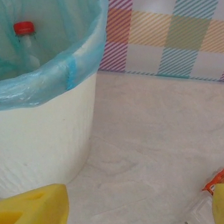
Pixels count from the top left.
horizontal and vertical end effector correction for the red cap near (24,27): left 18.0 centimeters, then up 1.4 centimeters
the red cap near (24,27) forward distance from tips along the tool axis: 32.9 centimeters
